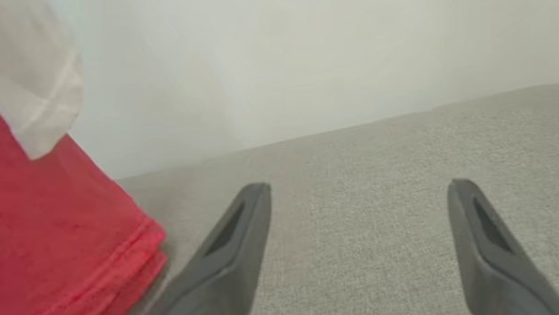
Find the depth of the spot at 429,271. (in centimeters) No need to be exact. roughly 23 centimeters
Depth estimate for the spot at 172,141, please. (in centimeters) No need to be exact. roughly 64 centimeters
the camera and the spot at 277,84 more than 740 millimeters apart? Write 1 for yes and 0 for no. 0
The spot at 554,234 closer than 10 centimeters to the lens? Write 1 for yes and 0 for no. 0
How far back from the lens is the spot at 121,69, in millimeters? roughly 601 millimeters
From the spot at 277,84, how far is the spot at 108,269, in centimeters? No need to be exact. roughly 37 centimeters
